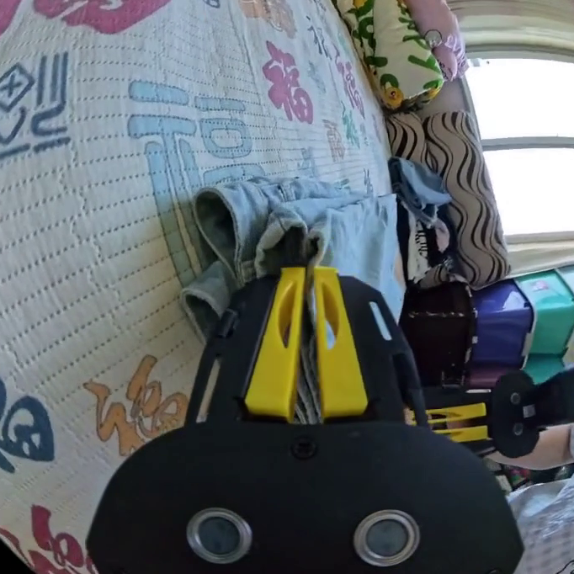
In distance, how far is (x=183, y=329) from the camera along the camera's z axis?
0.452 ft

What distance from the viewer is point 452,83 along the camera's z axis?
71.6 centimetres

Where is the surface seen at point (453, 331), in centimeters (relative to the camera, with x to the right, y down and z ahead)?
(76.4, 22.6, 91.8)

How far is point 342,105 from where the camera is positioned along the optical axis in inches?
14.97

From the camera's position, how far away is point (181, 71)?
115 millimetres

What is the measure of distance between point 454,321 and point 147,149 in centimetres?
117.5

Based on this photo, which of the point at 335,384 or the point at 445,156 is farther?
the point at 445,156

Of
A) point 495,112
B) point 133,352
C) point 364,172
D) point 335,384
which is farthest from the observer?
point 495,112

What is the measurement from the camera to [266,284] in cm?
10.6

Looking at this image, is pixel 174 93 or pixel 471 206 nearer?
pixel 174 93

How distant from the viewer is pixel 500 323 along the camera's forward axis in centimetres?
81.6

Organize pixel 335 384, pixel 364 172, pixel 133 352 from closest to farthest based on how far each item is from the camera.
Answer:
pixel 335 384 → pixel 133 352 → pixel 364 172

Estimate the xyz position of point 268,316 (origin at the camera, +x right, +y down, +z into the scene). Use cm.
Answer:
(-0.7, 1.2, 9.3)

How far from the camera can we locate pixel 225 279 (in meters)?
0.143

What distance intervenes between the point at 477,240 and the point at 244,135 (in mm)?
1249

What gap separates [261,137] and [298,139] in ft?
0.238

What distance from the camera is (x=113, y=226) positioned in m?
0.100

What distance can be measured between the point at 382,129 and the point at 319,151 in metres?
0.752

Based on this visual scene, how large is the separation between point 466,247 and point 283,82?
119.3 cm

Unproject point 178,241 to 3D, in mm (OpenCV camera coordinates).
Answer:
(-67, -27, 134)

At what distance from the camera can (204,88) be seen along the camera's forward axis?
13.5 centimetres

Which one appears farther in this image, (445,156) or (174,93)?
(445,156)

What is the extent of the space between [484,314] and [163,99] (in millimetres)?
1269
